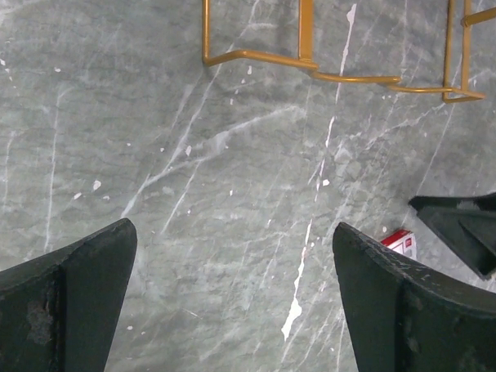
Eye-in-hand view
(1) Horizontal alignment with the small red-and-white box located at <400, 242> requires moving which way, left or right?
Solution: right
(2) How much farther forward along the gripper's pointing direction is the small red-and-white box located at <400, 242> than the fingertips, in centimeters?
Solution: 12.1 cm
